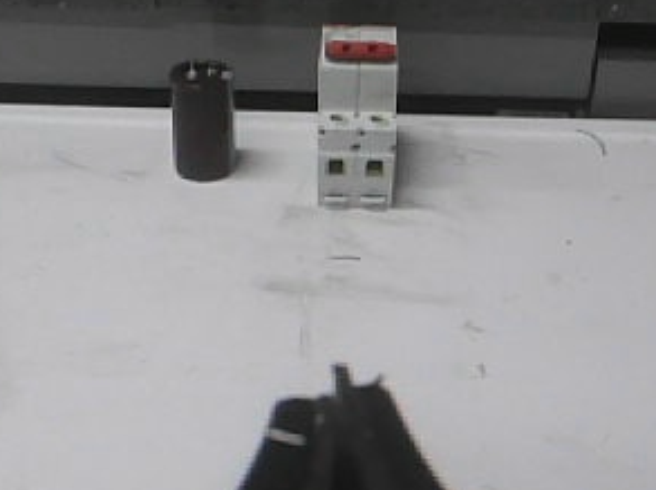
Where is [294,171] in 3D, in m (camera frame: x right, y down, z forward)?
(-0.016, -0.036, 0.534)

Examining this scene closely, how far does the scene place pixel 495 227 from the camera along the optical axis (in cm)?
49.7

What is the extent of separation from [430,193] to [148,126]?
0.510ft

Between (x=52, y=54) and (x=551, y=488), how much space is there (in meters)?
0.354

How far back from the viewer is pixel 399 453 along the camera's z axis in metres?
0.099

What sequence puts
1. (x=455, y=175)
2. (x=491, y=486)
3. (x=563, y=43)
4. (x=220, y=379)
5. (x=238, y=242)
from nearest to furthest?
(x=491, y=486), (x=220, y=379), (x=238, y=242), (x=455, y=175), (x=563, y=43)

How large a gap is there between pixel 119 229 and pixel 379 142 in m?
0.122

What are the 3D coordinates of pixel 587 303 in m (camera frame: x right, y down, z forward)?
(0.106, 0.023, 0.453)

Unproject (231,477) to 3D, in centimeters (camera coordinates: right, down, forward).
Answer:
(-3.2, 7.7, 37.1)

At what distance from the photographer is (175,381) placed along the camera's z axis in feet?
1.346

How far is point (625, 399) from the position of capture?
0.405 meters

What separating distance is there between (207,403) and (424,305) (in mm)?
101

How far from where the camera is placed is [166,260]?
473 mm

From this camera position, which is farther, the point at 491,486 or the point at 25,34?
the point at 25,34

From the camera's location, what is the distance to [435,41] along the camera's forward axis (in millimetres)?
569

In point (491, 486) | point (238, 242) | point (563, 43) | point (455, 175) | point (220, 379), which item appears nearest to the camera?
point (491, 486)

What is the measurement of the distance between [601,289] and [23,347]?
0.765 feet

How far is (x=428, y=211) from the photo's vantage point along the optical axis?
0.506 m

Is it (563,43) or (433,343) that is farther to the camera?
(563,43)

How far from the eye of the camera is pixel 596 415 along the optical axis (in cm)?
39.8

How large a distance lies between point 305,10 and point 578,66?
0.148 meters

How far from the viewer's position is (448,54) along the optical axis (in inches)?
22.59
